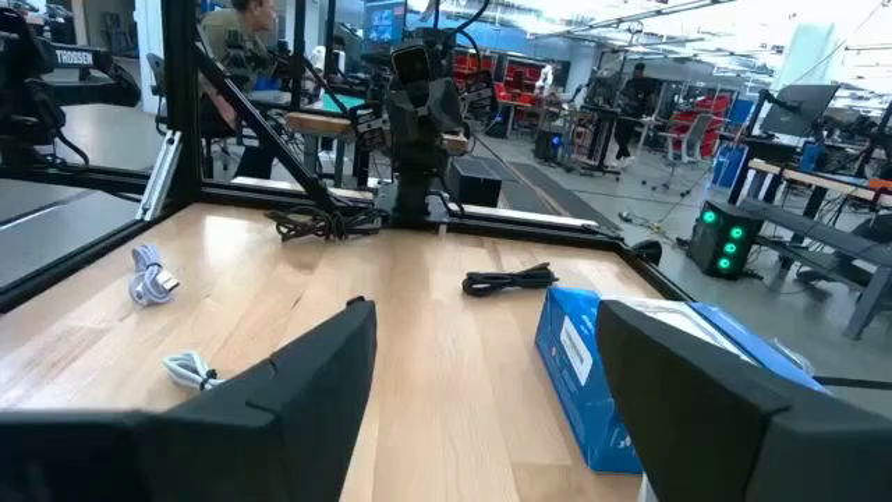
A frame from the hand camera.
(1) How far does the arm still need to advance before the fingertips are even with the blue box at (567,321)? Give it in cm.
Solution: Around 25.1 centimetres forward.
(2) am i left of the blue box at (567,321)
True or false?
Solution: true
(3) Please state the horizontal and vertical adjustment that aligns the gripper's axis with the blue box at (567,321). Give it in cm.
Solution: You'd move 9.7 centimetres right and 14.3 centimetres down.
